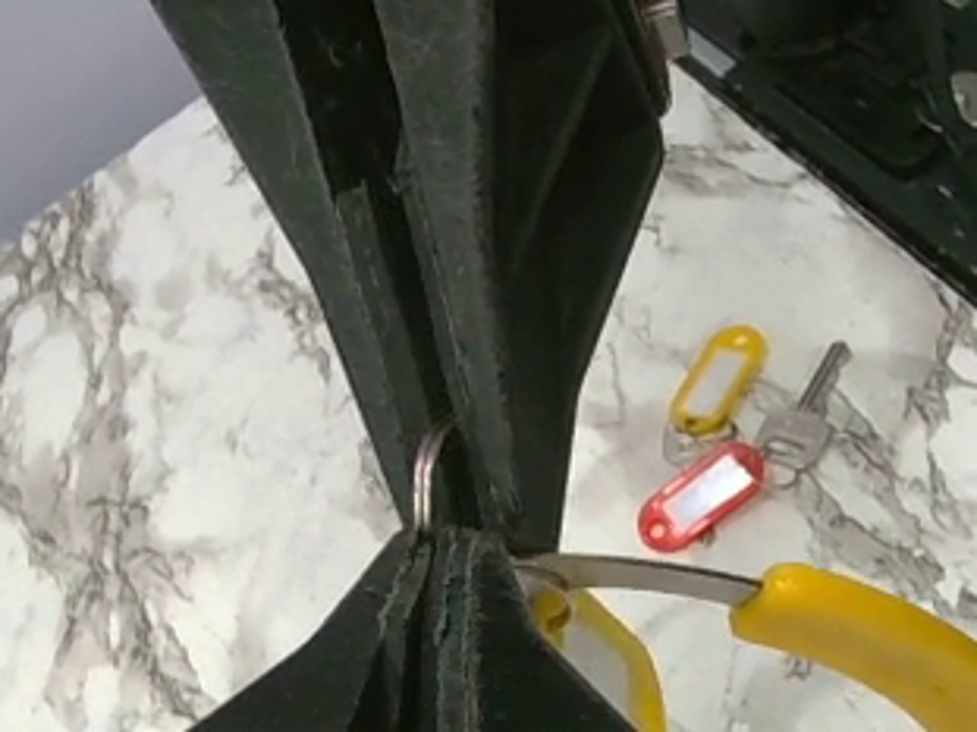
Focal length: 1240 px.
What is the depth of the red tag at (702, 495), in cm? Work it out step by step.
Physical size ≈ 4.9 cm
Edges: (644, 541), (759, 453)
Apparent size = √((759 - 644)² + (541 - 453)²) = 145 px
Depth = focal length × physical size / apparent size = 1240 × 4.9 / 145 = 41.9 cm
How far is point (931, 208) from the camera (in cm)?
45.2
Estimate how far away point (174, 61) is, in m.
0.716
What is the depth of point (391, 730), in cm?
9.0
